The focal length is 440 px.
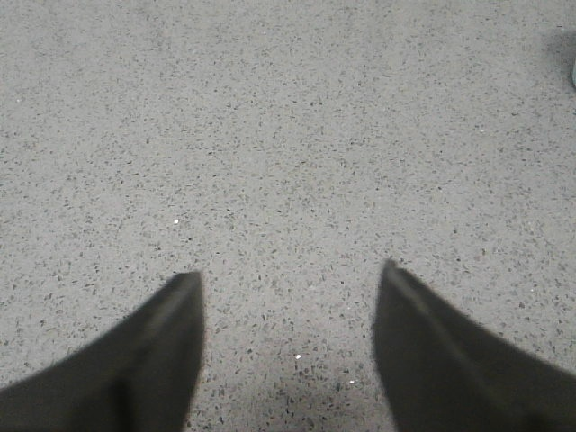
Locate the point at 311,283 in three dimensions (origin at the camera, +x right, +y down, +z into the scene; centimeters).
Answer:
(1.4, 5.1, 26.1)

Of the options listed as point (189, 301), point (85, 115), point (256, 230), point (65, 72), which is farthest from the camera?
point (65, 72)

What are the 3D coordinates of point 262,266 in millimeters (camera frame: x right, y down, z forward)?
(-16, 43, 267)

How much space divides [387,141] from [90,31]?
0.285 meters

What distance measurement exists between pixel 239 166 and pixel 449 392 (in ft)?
0.809

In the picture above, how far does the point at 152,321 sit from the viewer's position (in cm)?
8.9

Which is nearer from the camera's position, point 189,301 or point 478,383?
point 478,383

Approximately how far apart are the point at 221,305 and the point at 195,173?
0.099 metres

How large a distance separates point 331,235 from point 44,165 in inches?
8.22

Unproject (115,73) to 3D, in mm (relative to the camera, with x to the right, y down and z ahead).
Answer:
(-144, -102, 369)

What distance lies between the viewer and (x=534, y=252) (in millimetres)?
269

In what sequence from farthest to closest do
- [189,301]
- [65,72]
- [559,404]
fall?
[65,72] → [189,301] → [559,404]

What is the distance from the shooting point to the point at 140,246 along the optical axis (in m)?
0.277

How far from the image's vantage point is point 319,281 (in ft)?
0.857

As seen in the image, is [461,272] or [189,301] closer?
[189,301]

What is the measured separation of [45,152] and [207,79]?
0.436 feet

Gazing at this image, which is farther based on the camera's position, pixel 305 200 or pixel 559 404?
pixel 305 200

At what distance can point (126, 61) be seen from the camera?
37.7 centimetres

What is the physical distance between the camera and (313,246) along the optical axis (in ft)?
0.899

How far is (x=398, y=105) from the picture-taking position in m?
0.341

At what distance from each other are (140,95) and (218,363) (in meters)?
0.220

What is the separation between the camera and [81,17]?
0.415 meters

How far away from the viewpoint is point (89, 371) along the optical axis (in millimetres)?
72
